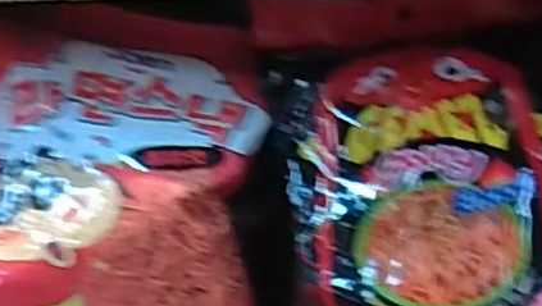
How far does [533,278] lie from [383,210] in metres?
0.070

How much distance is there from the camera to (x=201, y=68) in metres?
0.381

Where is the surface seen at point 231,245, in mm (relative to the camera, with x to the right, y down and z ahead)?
(-18, 43, 348)

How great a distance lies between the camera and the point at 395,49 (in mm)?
360

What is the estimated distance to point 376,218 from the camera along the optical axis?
32.8 cm

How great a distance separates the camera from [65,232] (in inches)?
13.05

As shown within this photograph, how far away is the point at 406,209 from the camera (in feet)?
1.072

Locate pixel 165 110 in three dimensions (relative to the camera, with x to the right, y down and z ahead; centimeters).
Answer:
(-5.0, -2.0, 36.2)

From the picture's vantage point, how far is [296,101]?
36.0 centimetres

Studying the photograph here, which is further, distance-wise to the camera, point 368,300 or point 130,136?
point 130,136

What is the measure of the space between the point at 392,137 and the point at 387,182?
0.022 metres

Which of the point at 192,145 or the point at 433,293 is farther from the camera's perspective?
the point at 192,145

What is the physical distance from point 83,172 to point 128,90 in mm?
49

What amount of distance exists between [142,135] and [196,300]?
0.258 feet

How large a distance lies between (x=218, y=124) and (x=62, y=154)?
0.071 meters

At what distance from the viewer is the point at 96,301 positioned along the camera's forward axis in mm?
333

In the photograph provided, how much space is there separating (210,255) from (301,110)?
8.1 cm

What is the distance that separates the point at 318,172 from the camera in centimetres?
34.3

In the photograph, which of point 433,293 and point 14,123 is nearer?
point 433,293

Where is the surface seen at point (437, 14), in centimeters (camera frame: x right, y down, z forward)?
(7.9, -6.6, 35.5)

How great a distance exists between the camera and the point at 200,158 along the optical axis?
13.47 inches
